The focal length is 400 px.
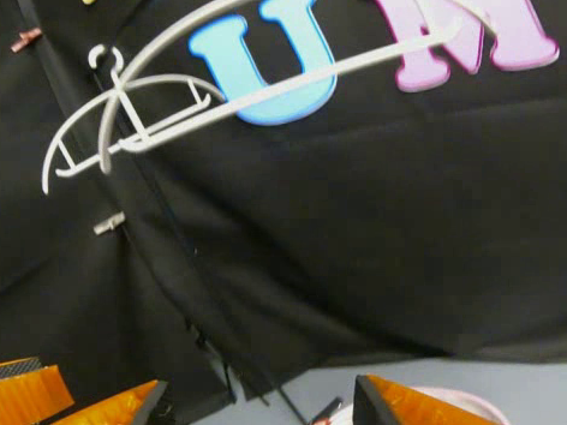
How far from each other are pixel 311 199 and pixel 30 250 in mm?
742

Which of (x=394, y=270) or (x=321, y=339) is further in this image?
(x=321, y=339)

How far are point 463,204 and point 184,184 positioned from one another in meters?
0.67

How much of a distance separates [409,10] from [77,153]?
0.92m

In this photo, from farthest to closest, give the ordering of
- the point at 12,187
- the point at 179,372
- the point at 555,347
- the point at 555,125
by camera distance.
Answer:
1. the point at 179,372
2. the point at 555,347
3. the point at 12,187
4. the point at 555,125

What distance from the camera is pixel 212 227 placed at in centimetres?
101.0

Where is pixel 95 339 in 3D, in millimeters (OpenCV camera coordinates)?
(-545, 423, 974)

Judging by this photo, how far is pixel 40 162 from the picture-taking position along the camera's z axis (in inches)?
33.90

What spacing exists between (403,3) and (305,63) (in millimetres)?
243

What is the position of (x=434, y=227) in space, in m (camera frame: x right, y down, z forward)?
(0.344, 0.037, 0.830)

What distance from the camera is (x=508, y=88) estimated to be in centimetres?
61.2

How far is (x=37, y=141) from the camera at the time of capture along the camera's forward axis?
2.826ft

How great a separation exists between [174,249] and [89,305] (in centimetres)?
31.5

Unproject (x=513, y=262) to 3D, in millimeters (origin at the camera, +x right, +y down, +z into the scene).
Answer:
(565, 134, 814)

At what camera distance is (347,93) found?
2.394 ft

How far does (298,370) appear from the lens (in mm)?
1318

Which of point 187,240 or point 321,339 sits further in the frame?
point 321,339

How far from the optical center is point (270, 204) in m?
0.92

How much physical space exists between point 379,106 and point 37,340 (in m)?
1.08

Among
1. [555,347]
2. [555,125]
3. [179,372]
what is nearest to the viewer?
[555,125]

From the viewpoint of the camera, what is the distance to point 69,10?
0.79 meters

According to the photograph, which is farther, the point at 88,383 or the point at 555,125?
the point at 88,383

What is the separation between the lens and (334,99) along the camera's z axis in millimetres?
745
